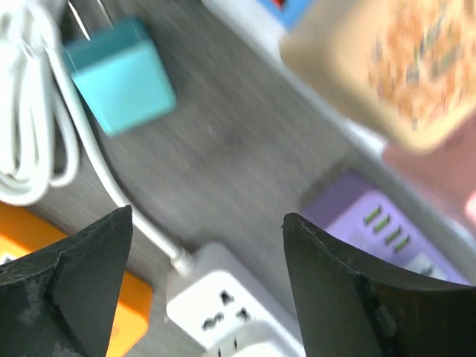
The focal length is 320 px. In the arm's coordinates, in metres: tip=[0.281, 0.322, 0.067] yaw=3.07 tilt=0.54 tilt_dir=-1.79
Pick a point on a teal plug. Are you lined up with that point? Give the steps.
Teal plug: pixel (113, 61)
Where the gripper would land: (200, 177)
Error right in the image ≈ -0.041 m
Error up in the image ≈ 0.067 m
Image right, in the arm's axes = (cos(yaw), sin(yaw)) = (cos(3.07), sin(3.07)) = (-0.997, 0.072)
Image up, in the arm's axes = (-sin(yaw), cos(yaw)) = (-0.072, -0.997)
Move = error right × image right + error up × image up = -0.041 × (-0.997, 0.072) + 0.067 × (-0.072, -0.997) = (0.036, -0.070) m
New position = tip + move = (0.281, 0.322) + (0.036, -0.070) = (0.317, 0.252) m
Distance to move = √(0.036² + (-0.070)²) = 0.079 m
Lined up (within 0.02 m)? 0.079 ≥ 0.02, so no
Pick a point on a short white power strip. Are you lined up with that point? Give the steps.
Short white power strip: pixel (219, 299)
Where the gripper would land: (200, 177)
Error right in the image ≈ 0.009 m
Error up in the image ≈ -0.071 m
Image right, in the arm's axes = (cos(yaw), sin(yaw)) = (cos(3.07), sin(3.07)) = (-0.997, 0.072)
Image up, in the arm's axes = (-sin(yaw), cos(yaw)) = (-0.072, -0.997)
Move = error right × image right + error up × image up = 0.009 × (-0.997, 0.072) + (-0.071) × (-0.072, -0.997) = (-0.004, 0.071) m
New position = tip + move = (0.281, 0.322) + (-0.004, 0.071) = (0.277, 0.393) m
Distance to move = √((-0.004)² + 0.071²) = 0.071 m
Lined up (within 0.02 m)? 0.071 ≥ 0.02, so no
